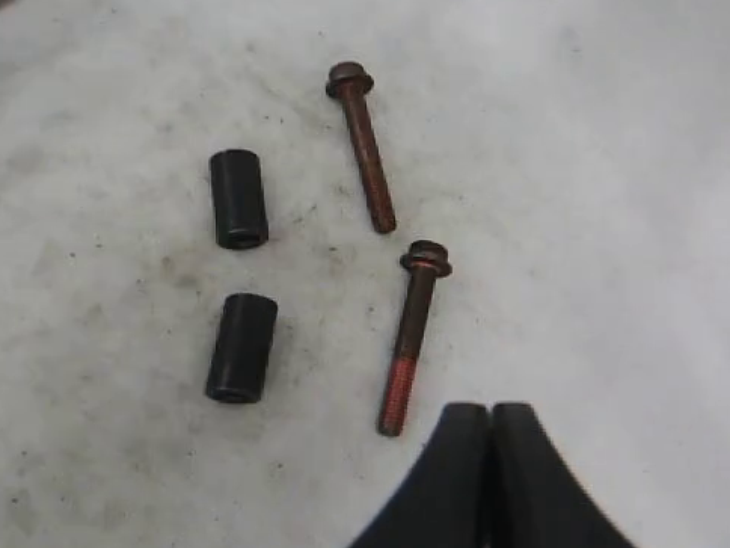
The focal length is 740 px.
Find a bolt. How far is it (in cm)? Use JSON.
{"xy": [350, 82], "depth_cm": 30.7}
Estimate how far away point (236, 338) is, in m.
0.242
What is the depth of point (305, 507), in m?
0.241
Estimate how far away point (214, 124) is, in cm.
29.0
